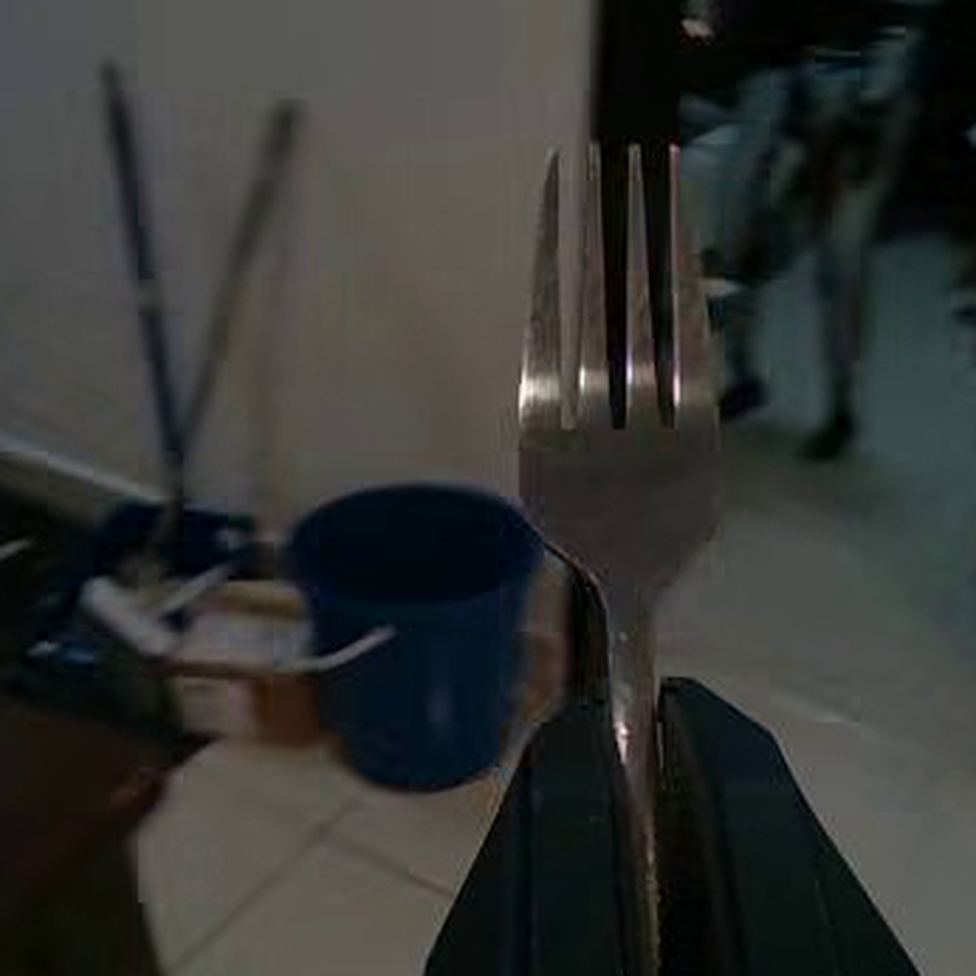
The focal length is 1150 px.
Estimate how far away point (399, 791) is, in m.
1.204
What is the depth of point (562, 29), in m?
0.972
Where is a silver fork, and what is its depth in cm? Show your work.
Position in the image: (621, 500)
Edge pixels: (534, 520), (715, 520)
Span in pixels = 715 - 534 = 181 px
True span ≈ 1.9 cm
Distance from the camera = focal length * true span / span in pixels = 1150 * 1.9 / 181 = 12.1 cm
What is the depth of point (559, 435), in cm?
12.1
